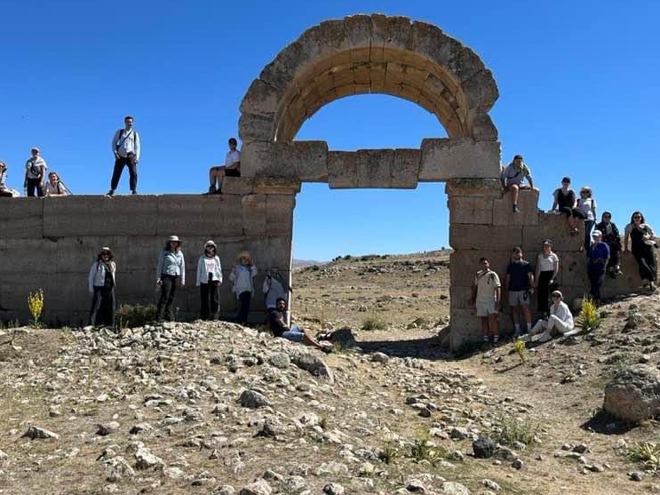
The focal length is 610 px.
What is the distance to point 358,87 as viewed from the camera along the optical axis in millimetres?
12370

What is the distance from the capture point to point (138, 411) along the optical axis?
564 cm

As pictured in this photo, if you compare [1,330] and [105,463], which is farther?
[1,330]

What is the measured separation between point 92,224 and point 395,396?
20.6ft

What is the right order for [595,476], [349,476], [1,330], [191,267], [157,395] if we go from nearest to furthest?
1. [349,476]
2. [595,476]
3. [157,395]
4. [1,330]
5. [191,267]

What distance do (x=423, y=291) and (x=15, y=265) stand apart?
53.4 feet

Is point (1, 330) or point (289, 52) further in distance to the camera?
point (289, 52)

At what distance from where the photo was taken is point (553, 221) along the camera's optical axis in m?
10.6

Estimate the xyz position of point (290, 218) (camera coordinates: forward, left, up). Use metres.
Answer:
(10.65, 0.68, 0.51)

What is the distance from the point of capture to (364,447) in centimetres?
485

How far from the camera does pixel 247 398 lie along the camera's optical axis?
5.78 m

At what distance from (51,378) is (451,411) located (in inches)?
173

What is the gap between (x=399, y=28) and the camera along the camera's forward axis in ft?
35.1

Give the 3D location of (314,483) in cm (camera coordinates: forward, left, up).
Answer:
(403, 11, -155)

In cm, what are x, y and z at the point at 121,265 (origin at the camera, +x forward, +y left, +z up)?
(1058, 361, -31)

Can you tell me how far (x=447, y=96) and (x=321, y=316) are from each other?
6.59 m

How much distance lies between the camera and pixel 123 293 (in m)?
10.6

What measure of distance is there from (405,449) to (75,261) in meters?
7.67

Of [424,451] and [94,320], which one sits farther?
[94,320]

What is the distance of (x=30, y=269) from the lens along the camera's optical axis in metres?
10.6

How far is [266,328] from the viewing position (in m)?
9.58

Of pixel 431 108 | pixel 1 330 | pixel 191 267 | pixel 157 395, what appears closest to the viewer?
pixel 157 395

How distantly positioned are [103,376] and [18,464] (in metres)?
2.38
